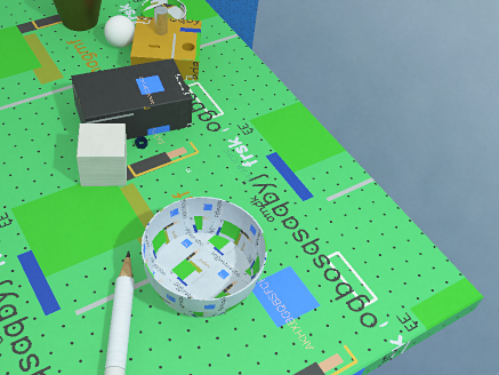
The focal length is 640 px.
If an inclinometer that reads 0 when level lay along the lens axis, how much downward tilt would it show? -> 49 degrees.
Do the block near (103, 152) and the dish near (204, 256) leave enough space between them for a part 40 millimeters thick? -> Yes.
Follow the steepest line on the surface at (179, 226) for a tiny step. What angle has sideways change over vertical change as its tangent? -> 16 degrees.
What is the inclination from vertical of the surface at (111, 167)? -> 0 degrees.
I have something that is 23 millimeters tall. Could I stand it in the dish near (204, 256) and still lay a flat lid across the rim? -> Yes.
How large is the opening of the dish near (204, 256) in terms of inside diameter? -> 112 millimeters.
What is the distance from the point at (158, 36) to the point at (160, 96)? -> 129 millimeters.
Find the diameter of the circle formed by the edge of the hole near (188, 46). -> 16 millimeters.
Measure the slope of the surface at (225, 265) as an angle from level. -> 0 degrees.
